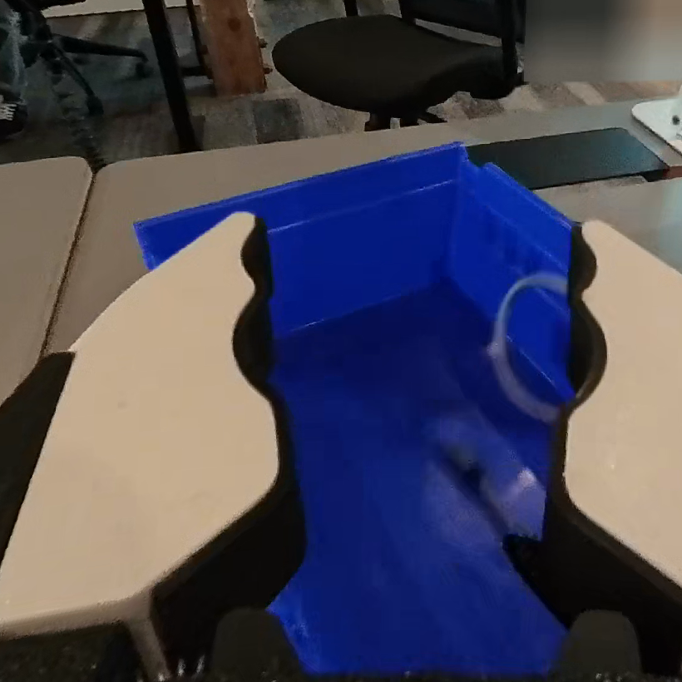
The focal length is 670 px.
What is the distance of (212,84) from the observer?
268.7 cm

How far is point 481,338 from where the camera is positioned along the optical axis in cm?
43.1

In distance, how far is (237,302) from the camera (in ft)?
0.333

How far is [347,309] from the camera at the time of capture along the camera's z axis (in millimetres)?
463

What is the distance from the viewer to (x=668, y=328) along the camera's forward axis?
89mm

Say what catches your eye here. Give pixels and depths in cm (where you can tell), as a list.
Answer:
- blue bin (369,251): 44.2 cm
- grey braided USB cable (527,336)

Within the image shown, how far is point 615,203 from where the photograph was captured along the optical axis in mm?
543
